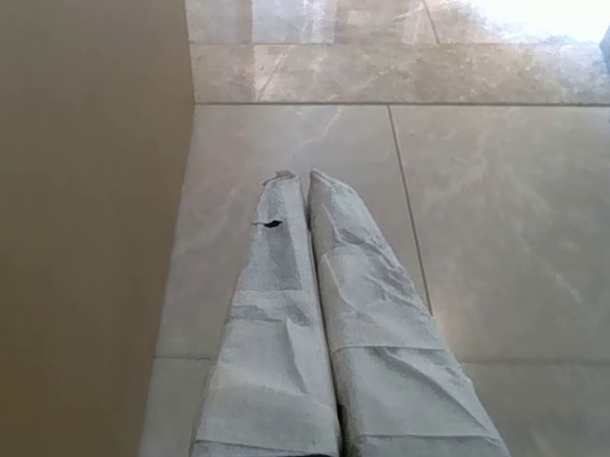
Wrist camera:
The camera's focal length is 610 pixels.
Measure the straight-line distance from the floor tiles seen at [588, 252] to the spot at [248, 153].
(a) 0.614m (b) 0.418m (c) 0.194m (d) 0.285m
a

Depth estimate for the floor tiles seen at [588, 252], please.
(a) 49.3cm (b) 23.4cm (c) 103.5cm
c

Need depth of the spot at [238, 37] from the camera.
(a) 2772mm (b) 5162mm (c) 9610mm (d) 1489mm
d

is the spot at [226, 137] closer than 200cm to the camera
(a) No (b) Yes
b

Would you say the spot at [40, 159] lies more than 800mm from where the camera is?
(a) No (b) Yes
a

